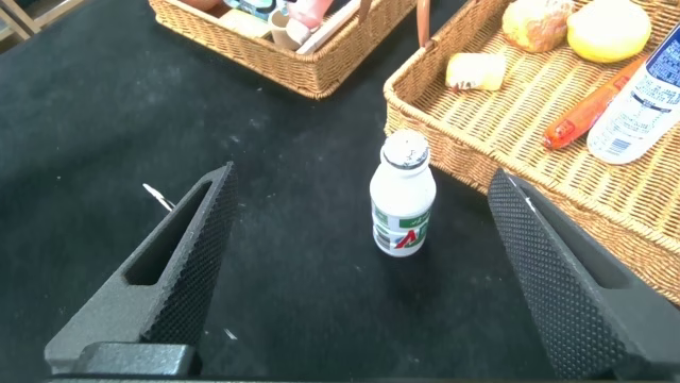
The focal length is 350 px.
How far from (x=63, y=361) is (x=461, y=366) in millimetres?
295

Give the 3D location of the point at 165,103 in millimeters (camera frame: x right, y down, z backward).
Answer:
(-250, -131, -497)

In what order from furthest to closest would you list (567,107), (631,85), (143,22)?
(143,22) > (567,107) > (631,85)

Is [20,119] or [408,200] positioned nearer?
[408,200]

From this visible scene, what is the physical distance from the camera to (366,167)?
0.398m

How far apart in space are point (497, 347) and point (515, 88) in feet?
0.975

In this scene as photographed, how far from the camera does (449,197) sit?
0.365 m

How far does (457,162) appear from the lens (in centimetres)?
35.6

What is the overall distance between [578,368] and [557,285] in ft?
0.062

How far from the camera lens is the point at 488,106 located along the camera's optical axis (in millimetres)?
409

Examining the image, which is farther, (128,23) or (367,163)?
(128,23)

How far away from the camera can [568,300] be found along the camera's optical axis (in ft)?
0.269

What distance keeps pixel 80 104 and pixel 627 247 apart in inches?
27.55

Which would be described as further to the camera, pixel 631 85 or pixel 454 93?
pixel 454 93

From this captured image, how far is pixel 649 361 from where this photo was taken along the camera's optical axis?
6.4 centimetres

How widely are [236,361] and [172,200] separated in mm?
205

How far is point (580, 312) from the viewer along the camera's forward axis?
0.257 feet

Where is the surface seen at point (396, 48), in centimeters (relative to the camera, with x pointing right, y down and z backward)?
(8.4, -20.7, -48.9)

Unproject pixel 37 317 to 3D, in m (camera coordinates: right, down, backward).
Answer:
(-0.318, 0.130, -0.362)

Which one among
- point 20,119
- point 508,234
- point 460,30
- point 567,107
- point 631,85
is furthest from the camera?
point 20,119

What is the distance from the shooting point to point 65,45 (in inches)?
23.99

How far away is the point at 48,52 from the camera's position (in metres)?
0.605

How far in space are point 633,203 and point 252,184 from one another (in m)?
0.397
